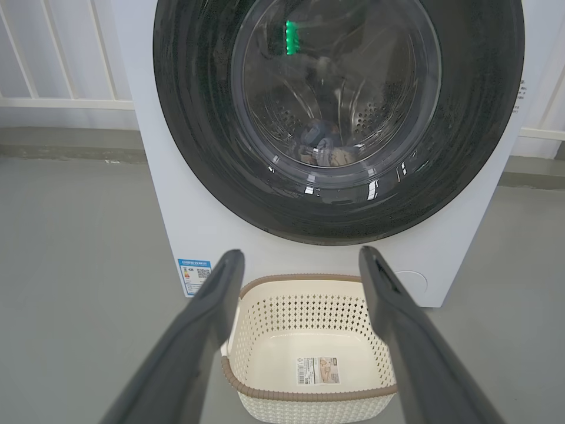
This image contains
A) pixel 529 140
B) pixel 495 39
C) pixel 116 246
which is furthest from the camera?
pixel 529 140

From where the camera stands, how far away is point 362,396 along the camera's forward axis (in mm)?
349

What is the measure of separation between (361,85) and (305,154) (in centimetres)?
13.7

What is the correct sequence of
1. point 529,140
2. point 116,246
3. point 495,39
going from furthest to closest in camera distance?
point 529,140 > point 116,246 > point 495,39

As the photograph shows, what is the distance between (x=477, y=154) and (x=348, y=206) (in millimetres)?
202

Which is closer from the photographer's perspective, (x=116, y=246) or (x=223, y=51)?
(x=223, y=51)

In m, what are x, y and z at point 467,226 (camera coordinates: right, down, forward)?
(0.333, 0.027, 0.484)

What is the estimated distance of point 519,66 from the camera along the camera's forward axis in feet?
1.022

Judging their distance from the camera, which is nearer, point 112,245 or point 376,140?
point 376,140

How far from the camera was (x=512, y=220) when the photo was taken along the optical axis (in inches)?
37.42

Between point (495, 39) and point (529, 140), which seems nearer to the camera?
point (495, 39)

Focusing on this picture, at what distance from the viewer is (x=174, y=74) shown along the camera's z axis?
0.369m

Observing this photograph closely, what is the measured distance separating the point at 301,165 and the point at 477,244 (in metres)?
0.688

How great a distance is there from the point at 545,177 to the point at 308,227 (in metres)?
1.347

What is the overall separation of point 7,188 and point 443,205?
143.2 centimetres

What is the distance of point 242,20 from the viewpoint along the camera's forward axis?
1.181 feet

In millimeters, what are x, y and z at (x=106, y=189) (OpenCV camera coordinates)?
(-640, -80, 1085)

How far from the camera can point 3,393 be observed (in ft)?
1.648

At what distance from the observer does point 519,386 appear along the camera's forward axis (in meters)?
0.475

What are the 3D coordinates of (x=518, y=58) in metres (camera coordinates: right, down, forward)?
(0.286, -0.187, 0.307)

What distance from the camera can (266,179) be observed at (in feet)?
1.508

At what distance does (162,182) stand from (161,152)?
5.4 centimetres

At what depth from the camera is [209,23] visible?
0.352 meters
